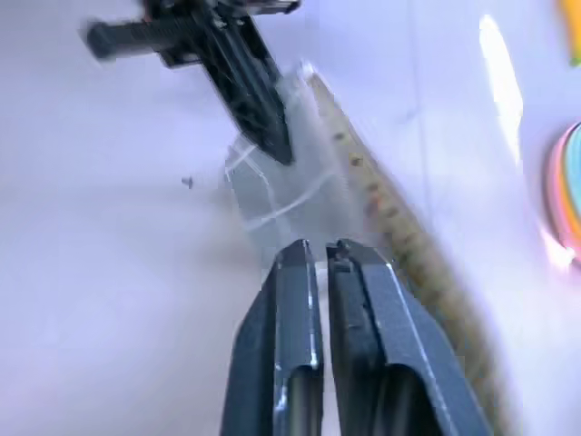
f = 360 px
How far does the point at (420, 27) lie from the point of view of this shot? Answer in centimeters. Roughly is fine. around 36 centimeters
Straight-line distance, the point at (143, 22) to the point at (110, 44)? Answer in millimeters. around 22 millimeters
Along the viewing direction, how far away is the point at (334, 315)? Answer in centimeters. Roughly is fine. around 7 centimeters
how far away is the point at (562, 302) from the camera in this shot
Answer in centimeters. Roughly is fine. around 36 centimeters
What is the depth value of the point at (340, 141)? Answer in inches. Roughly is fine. around 6 inches
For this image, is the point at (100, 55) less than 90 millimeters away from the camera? nope
